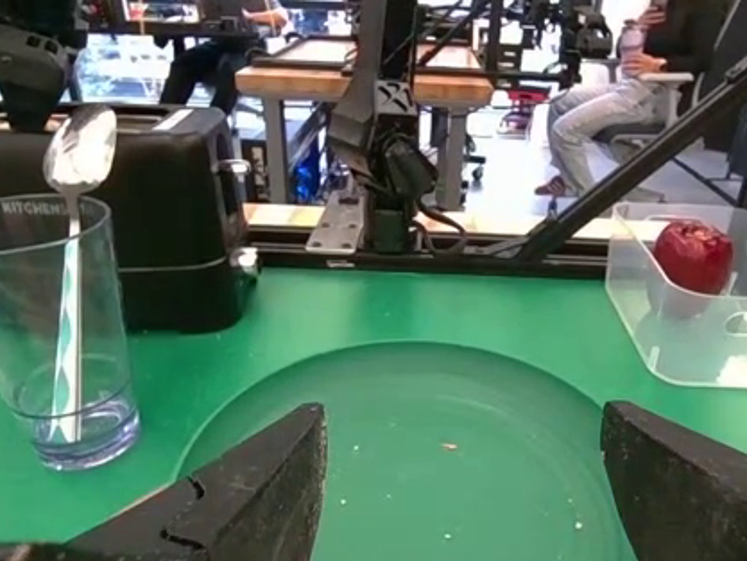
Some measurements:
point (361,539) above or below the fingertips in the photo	below
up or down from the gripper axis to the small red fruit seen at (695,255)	down
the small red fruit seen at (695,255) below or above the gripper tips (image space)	above
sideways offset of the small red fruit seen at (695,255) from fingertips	22.2 cm to the right
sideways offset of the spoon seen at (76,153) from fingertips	20.6 cm to the left
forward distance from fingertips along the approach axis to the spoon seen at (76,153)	25.0 cm
